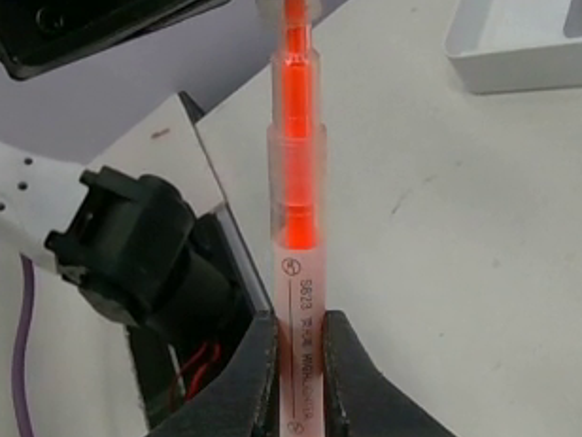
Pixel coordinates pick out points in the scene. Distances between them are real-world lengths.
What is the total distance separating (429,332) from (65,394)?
1.067ft

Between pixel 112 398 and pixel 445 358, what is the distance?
0.277 meters

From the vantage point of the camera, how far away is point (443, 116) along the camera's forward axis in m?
0.563

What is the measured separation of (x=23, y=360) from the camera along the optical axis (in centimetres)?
67.7

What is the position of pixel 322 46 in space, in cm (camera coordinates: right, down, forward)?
(2.9, -16.2, 70.1)

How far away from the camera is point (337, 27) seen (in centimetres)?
70.5

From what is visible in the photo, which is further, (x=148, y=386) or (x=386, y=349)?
(x=148, y=386)

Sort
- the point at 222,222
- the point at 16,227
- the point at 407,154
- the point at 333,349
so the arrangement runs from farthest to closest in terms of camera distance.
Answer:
the point at 222,222 → the point at 407,154 → the point at 16,227 → the point at 333,349

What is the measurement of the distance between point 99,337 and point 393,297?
0.901 feet

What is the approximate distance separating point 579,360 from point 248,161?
1.158 ft

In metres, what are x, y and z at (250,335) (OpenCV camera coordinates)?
(-0.007, 0.020, 0.129)

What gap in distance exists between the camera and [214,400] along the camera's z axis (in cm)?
9.8

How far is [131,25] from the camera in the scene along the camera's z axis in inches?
5.21

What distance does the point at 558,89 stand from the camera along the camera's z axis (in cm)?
51.4

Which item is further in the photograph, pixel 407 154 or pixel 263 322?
pixel 407 154

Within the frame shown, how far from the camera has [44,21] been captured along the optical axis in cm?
14.8

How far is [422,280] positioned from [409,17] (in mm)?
271

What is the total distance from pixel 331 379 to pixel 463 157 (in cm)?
44.4

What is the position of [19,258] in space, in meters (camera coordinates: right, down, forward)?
(-0.282, 0.041, 0.779)

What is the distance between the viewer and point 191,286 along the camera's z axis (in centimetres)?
51.8

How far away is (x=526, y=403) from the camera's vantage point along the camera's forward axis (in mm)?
406

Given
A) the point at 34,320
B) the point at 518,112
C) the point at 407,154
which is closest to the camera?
the point at 518,112
